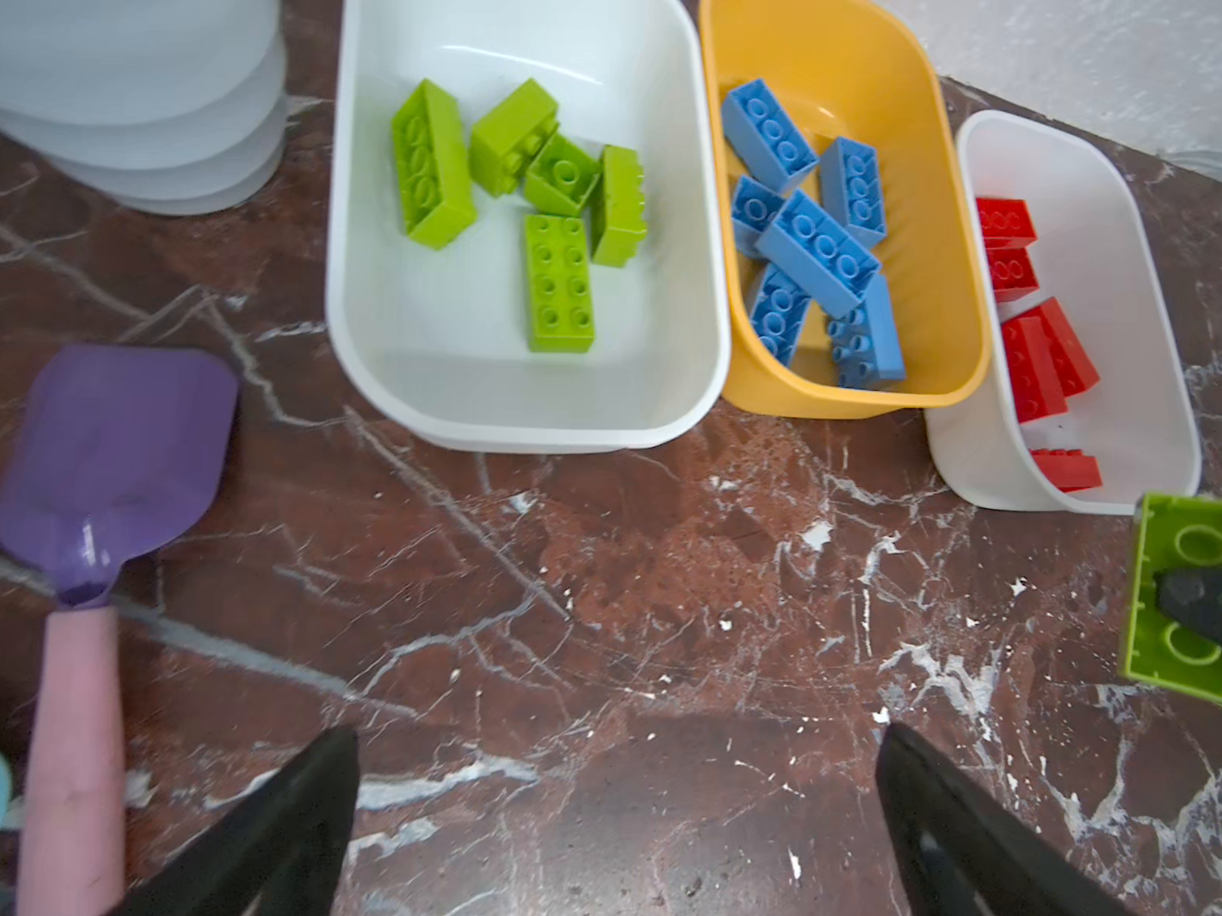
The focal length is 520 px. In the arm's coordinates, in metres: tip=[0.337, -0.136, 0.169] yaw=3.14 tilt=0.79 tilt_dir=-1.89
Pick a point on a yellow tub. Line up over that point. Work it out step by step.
Yellow tub: pixel (825, 402)
Going straight down, the gripper lands at: (507, 674)
Error right in the picture: about 0.142 m
Error up in the picture: about 0.118 m
Picture right, in the arm's axes = (cos(yaw), sin(yaw)) = (cos(3.14), sin(3.14)) = (-1.000, 0.002)
Picture up, in the arm's axes = (-sin(yaw), cos(yaw)) = (-0.002, -1.000)
Move = error right * picture right + error up * picture up = 0.142 * (-1.000, 0.002) + 0.118 * (-0.002, -1.000) = (-0.142, -0.118) m
Target = tip + move = (0.337, -0.136) + (-0.142, -0.118) = (0.195, -0.254) m
Length of the move = sqrt((-0.142)^2 + (-0.118)^2) = 0.185 m
Lined up before the move (within 0.02 m)? 0.185 >= 0.02, so no
